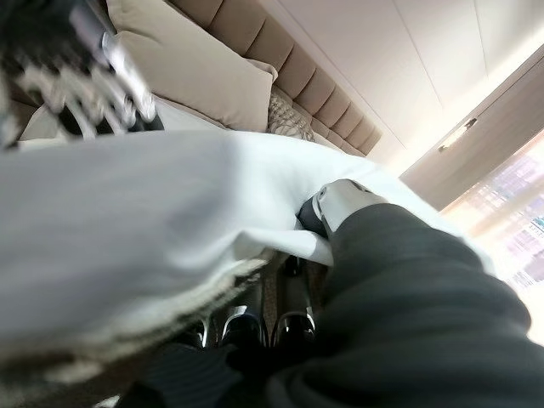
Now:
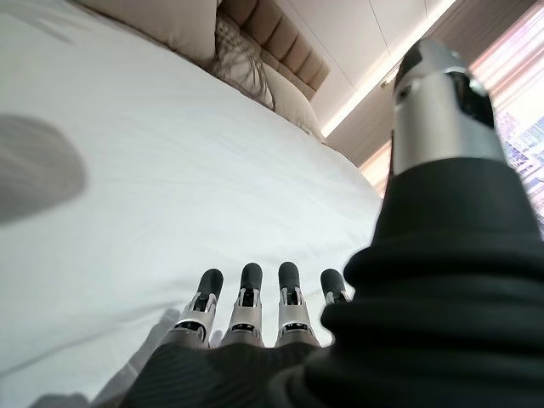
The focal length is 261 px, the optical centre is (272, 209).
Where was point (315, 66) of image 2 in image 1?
[367, 131]
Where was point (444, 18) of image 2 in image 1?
[509, 82]
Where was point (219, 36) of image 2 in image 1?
[272, 111]
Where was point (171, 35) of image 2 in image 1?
[226, 114]
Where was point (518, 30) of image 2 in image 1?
out of view
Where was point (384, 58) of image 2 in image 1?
[441, 121]
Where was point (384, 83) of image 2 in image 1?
[442, 147]
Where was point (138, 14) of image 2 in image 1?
[195, 96]
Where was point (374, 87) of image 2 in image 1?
[429, 149]
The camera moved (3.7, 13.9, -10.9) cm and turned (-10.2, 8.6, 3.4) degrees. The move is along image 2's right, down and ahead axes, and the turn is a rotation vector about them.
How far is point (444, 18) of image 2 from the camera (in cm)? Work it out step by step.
Match in image 1: (509, 82)
Lens distortion: small
Corrected for the turn = (509, 82) rotated by (10.2, -8.6, -3.4) degrees = (457, 25)
Disparity in x = 457 − 444 = 13 px
Pixels from centre = 457 − 272 = 185 px
Depth = (focal length × move right − pixels from centre × move ahead) / disparity = (261 × 3.7 − 185 × (-10.9)) / 13 = (965.7 − (-2016.5)) / 13 = 2982.2 / 13 = 229.4 cm
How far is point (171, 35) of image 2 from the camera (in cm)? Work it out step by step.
Match in image 1: (226, 114)
Lens distortion: small
Corrected for the turn = (226, 114) rotated by (10.2, -8.6, -3.4) degrees = (170, 56)
Disparity in y = 56 − 35 = 21 px
Pixels from centre = 56 − 209 = -153 px
Depth = (focal length × move down − pixels from centre × move ahead) / disparity = (261 × 13.9 − (-153) × (-10.9)) / 21 = (3627.9 − 1667.7) / 21 = 1960.2 / 21 = 93.3 cm
